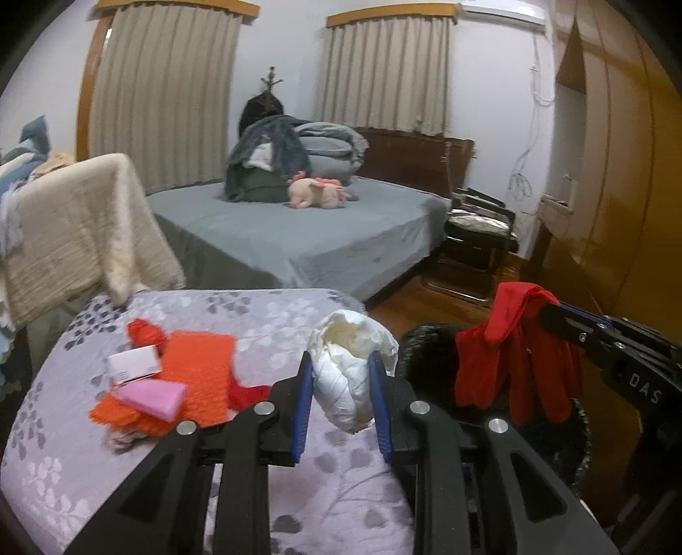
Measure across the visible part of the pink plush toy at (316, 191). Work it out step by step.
Physical span ~ 28.7 cm
Opposite edges: (288, 191), (345, 191)
Span in the image = 345 - 288 = 57 px
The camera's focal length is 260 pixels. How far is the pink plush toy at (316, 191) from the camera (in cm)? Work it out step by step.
Depth = focal length * physical span / span in the image = 260 * 28.7 / 57 = 130.9 cm
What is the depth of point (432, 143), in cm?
204.0
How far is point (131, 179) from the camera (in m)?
0.38
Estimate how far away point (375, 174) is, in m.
2.47
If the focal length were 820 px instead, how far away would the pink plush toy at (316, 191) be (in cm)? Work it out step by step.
Depth = focal length * physical span / span in the image = 820 * 28.7 / 57 = 412.9 cm
